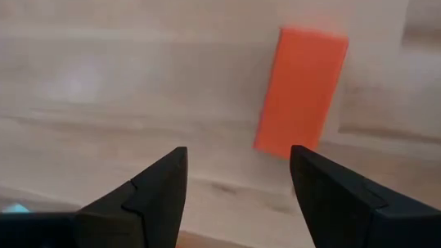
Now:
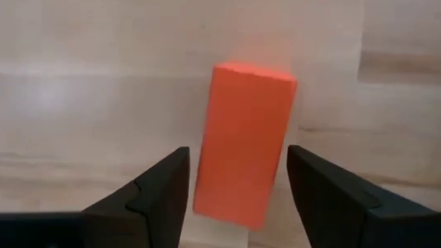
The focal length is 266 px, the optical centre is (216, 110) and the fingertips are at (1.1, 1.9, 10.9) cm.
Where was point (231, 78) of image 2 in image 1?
[294, 38]
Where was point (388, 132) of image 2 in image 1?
[425, 92]
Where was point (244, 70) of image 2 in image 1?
[306, 32]
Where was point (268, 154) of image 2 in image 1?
[319, 105]
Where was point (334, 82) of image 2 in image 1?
[380, 46]
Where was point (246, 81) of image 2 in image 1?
[308, 40]
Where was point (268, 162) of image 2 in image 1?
[318, 112]
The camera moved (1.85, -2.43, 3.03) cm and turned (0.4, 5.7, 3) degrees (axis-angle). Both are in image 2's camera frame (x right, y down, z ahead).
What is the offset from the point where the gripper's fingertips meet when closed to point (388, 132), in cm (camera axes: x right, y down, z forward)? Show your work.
Same point in image 1: (425, 92)
Lens distortion: small
Corrected for the turn = (425, 92) rotated by (-0.4, -5.7, -3) degrees = (384, 86)
Parallax in y = 86 - 132 = -46 px
Pixels from centre = 86 - 110 = -24 px
Depth = (focal length · move down - pixels from centre · move ahead) / parallax = (266 · (-2.43) - (-24) · 3.03) / (-46) = (-646.38 - (-72.72)) / (-46) = -573.66 / (-46) = 12.5 cm
Right of the camera = (x - centre x) · depth / focal length = (388 - 216) · 12.5 / 266 = 8.1 cm
Down from the camera = (y - centre y) · depth / focal length = (132 - 110) · 12.5 / 266 = 1.0 cm
From the fingertips = (right, down, depth) - fingertips = (8.1, 1.0, 12.5) - (1.1, 1.9, 10.9) = (7.0, -0.9, 1.6) cm
Between the fingers? no
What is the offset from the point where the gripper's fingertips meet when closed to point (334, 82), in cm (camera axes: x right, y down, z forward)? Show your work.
Same point in image 1: (380, 46)
Lens distortion: small
Corrected for the turn = (380, 46) rotated by (-0.4, -5.7, -3) degrees = (342, 44)
Parallax in y = 44 - 82 = -38 px
Pixels from centre = 44 - 110 = -66 px
Depth = (focal length · move down - pixels from centre · move ahead) / parallax = (266 · (-2.43) - (-66) · 3.03) / (-38) = (-646.38 - (-199.98)) / (-38) = -446.4 / (-38) = 11.7 cm
Right of the camera = (x - centre x) · depth / focal length = (334 - 216) · 11.7 / 266 = 5.2 cm
Down from the camera = (y - centre y) · depth / focal length = (82 - 110) · 11.7 / 266 = -1.2 cm
From the fingertips = (right, down, depth) - fingertips = (5.2, -1.2, 11.7) - (1.1, 1.9, 10.9) = (4.1, -3.1, 0.8) cm
Between the fingers? no
